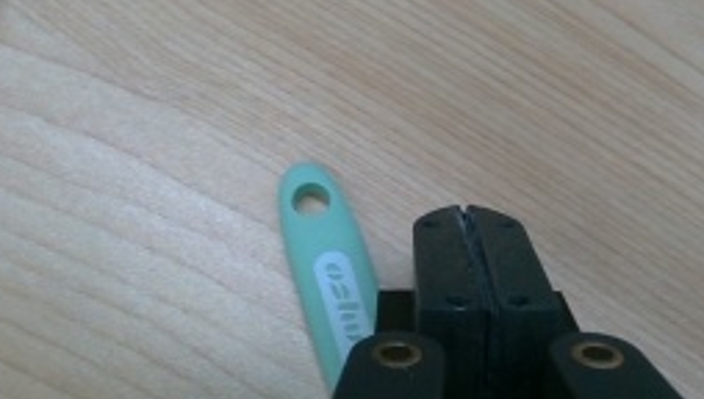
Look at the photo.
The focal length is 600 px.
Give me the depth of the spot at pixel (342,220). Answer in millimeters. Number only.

124

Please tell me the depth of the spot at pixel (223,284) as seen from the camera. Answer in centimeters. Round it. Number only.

12

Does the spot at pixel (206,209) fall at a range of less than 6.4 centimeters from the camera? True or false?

false

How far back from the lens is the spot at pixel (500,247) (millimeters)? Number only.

87

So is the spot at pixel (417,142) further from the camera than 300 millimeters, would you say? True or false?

false

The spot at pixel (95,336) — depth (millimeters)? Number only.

118

